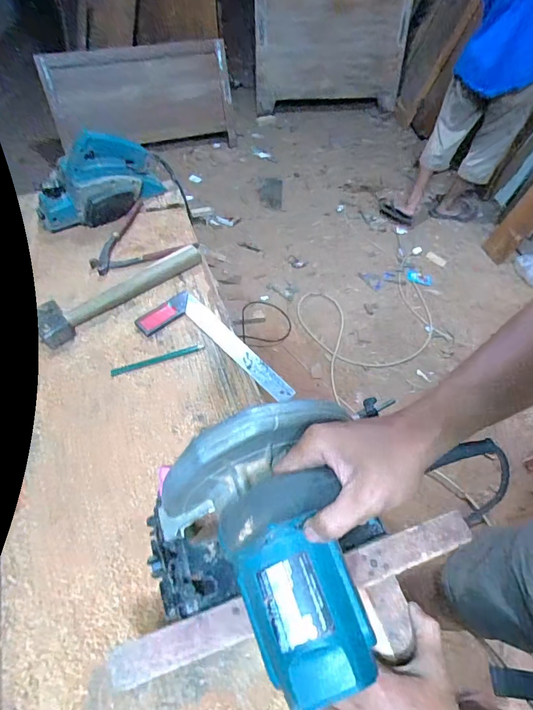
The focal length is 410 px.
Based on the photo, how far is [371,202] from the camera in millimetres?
2501

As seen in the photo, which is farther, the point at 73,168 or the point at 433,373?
the point at 433,373

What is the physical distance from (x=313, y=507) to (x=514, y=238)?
6.900ft

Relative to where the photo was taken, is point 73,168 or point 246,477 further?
point 73,168

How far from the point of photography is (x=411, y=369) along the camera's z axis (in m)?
1.60

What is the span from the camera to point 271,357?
1.62 metres

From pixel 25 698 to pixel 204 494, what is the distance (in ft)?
1.10

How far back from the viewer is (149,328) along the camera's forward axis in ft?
2.57

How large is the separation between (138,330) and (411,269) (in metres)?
1.58

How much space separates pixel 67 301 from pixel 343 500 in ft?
2.35

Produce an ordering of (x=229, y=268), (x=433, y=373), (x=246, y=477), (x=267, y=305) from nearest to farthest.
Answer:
(x=246, y=477)
(x=433, y=373)
(x=267, y=305)
(x=229, y=268)

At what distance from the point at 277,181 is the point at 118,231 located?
1.94m

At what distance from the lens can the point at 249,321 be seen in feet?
5.54

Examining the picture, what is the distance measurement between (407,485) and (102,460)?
491 mm

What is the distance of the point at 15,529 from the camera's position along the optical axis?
22.77 inches

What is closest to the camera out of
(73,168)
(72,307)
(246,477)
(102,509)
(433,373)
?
(246,477)

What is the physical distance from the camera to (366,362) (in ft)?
5.31

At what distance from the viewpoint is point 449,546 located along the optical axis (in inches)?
18.02

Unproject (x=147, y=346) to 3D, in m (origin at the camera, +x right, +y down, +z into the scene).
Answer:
(-0.220, -0.015, 0.762)

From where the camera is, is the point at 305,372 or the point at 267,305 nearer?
the point at 305,372

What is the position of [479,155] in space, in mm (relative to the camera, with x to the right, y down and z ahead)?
(1066, -998, 2067)

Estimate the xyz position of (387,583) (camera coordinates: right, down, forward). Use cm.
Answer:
(12.9, 24.4, 44.3)

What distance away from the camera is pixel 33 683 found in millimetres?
477
